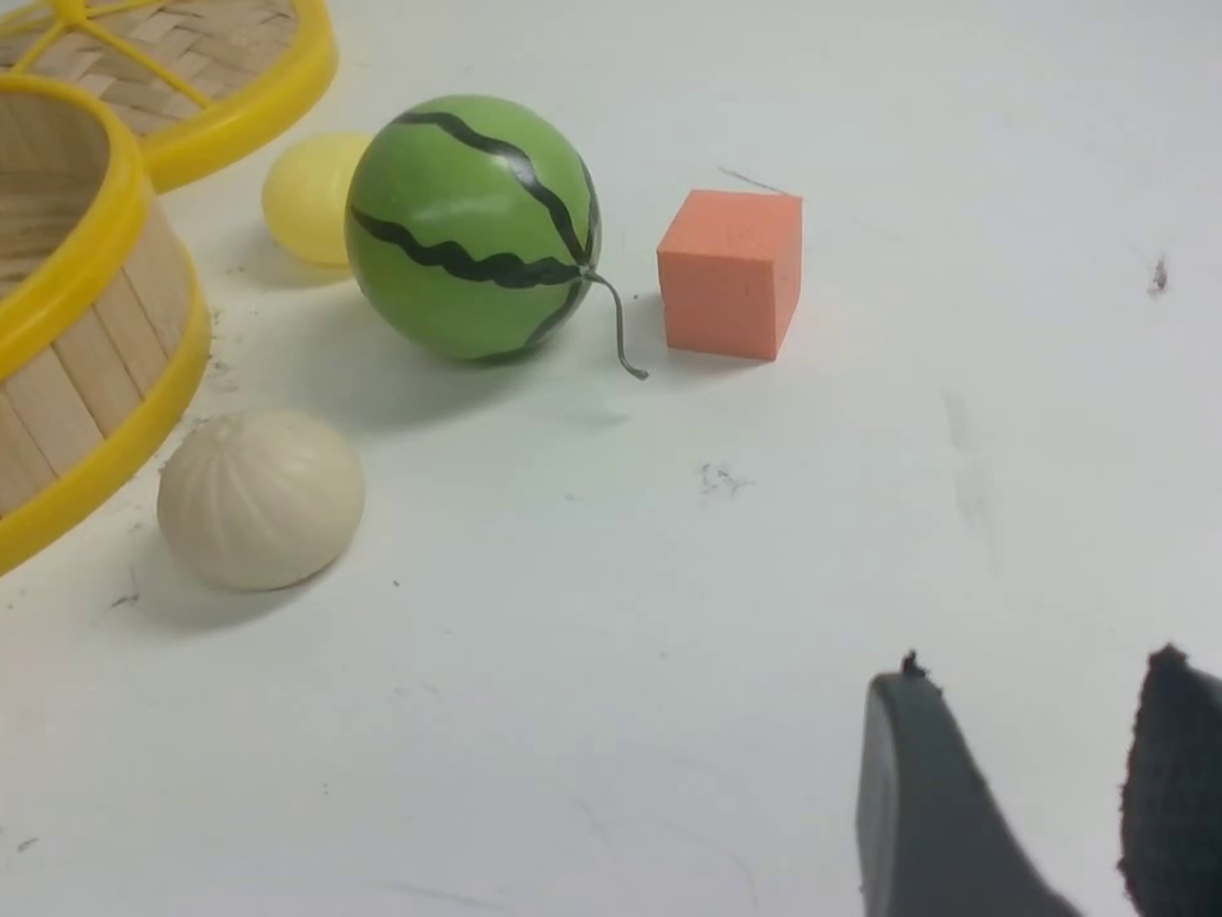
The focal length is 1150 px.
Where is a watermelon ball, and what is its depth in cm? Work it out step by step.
Pixel: (472, 205)
Edge pixels: (437, 98), (507, 356)
Size in pixels = sqrt((507 - 437)^2 + (356 - 98)^2) = 267 px
Real size ≈ 7.6 cm
Distance from the camera = focal length * real size / size in pixels = 1150 * 7.6 / 267 = 32.7 cm
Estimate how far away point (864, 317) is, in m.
0.356
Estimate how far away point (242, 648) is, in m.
0.300
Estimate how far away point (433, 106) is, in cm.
33.0
